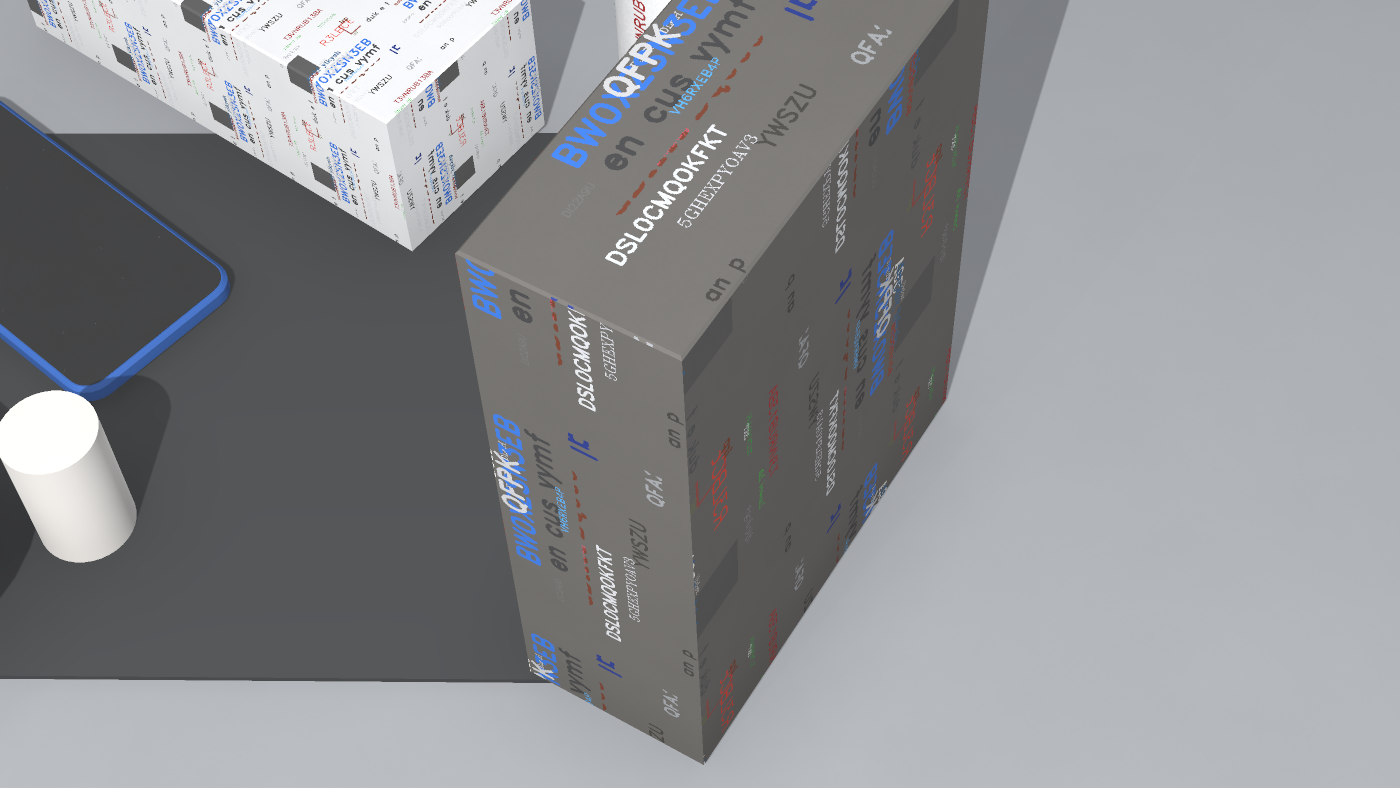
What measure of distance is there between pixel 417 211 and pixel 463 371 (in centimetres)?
6.4

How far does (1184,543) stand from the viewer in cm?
74.2

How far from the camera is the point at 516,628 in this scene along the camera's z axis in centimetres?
72.7

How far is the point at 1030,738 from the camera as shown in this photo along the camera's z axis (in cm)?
70.2

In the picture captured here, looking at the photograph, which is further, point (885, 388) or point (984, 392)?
point (984, 392)

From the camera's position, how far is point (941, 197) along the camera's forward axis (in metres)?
0.66

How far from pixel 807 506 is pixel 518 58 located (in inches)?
9.11

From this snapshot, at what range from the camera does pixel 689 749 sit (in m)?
0.69

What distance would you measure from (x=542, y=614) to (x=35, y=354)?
230 millimetres

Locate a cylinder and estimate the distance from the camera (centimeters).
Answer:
(67, 476), 70.8 centimeters

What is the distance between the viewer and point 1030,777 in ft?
2.28

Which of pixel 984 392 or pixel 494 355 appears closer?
pixel 494 355

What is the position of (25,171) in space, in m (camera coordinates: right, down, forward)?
(-0.252, -0.083, 0.838)

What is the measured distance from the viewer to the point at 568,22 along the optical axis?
89.0cm

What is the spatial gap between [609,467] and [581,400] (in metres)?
0.03

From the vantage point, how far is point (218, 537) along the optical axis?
0.75 meters

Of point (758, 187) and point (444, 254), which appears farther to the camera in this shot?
point (444, 254)

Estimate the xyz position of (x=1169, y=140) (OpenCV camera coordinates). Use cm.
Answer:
(17.7, -9.6, 84.6)
